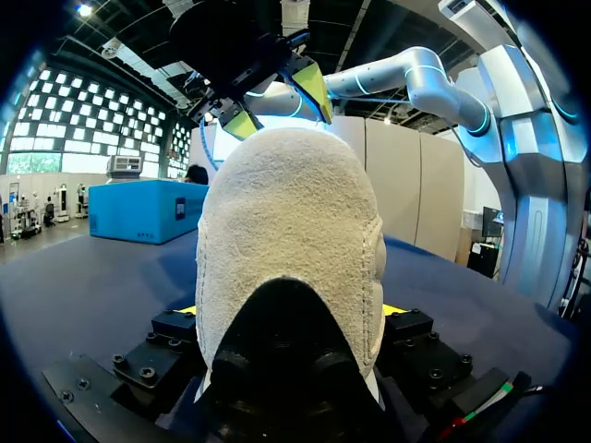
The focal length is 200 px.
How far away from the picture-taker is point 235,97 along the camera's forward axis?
0.15 meters

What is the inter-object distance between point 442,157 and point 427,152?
0.29 metres

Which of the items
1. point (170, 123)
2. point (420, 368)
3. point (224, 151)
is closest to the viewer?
point (420, 368)

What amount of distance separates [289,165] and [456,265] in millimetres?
429

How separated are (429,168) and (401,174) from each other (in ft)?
1.62

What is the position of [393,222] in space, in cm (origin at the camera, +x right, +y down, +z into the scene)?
(120.7, -3.6, 214.4)

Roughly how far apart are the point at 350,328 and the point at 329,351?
0.01 meters

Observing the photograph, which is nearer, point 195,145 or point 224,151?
point 224,151

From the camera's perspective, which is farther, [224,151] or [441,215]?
[441,215]

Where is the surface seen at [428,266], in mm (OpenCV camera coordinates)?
(260, 78, 305)

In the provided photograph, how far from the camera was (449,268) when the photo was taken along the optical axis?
11.32 inches

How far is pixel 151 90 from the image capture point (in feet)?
12.29

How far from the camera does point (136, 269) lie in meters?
0.22

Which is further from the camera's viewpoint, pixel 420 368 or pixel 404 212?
pixel 404 212

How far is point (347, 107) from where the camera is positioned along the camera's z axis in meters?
5.16

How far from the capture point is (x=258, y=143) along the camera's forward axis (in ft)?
0.21

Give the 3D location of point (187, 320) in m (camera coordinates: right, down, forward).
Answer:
(-0.045, 0.040, 0.067)

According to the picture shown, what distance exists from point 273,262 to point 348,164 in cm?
4.1

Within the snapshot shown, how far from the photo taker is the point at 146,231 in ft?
1.12

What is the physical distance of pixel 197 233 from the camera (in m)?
0.50

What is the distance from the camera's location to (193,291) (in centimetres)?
19.3

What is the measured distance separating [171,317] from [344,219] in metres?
0.08

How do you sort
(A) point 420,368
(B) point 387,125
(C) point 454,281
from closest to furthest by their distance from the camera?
(A) point 420,368
(C) point 454,281
(B) point 387,125
